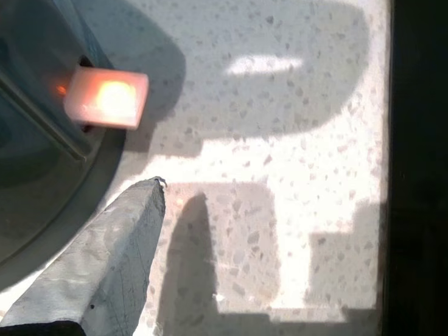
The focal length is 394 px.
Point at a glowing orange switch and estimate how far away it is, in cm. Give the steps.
Location: (107, 98)
Edges: (65, 92), (145, 103)
Apparent span = √((145 - 65)² + (103 - 92)²) = 81 px
Real span ≈ 2.5 cm
Depth = focal length × real span / apparent span = 394 × 2.5 / 81 = 12.2 cm
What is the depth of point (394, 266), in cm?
14.3
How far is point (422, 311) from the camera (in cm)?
13.7
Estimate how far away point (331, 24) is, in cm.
19.0
